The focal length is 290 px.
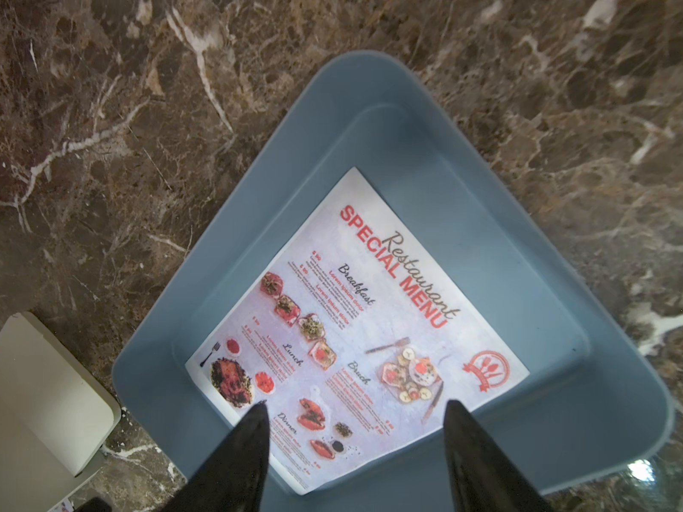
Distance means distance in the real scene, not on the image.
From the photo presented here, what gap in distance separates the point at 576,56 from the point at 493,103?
33mm

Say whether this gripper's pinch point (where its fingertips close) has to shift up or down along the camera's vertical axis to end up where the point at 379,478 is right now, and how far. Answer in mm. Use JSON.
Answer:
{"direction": "down", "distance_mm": 91}

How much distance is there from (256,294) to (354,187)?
97 mm

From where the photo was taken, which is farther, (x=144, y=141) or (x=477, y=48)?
(x=144, y=141)

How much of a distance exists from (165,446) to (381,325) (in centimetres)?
18.5

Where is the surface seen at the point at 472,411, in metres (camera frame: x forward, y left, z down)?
(0.161, -0.076, 0.083)

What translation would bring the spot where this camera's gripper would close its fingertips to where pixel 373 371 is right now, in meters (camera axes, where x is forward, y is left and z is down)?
(0.082, -0.015, 0.017)

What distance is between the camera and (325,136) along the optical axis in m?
0.144

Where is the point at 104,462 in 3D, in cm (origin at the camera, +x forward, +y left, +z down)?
(34.0, 26.7, 21.8)

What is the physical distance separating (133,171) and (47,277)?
0.164m

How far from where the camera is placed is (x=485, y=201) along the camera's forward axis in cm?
13.2

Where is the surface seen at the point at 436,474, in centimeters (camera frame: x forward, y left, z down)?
(16.3, -5.5, 11.7)

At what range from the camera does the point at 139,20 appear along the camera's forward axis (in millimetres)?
177

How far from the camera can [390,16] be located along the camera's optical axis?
0.427 feet

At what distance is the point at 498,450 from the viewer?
0.070m

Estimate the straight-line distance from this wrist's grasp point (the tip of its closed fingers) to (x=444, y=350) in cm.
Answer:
8.2

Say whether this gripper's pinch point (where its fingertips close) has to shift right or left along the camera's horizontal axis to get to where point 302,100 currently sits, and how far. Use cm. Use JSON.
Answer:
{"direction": "left", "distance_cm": 2.1}

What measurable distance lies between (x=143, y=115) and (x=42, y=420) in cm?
32.8

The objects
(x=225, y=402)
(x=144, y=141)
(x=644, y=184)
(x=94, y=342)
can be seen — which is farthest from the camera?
(x=94, y=342)

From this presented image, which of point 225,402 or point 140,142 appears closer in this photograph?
point 140,142

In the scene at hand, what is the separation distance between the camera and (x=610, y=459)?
0.110 m

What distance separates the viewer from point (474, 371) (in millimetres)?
155

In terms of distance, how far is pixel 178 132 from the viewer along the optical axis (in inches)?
7.42

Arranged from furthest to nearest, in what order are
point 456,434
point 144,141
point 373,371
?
point 144,141
point 373,371
point 456,434

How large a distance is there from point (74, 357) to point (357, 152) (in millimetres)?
348

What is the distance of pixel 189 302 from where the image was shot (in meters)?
0.200

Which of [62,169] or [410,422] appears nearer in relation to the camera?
[410,422]
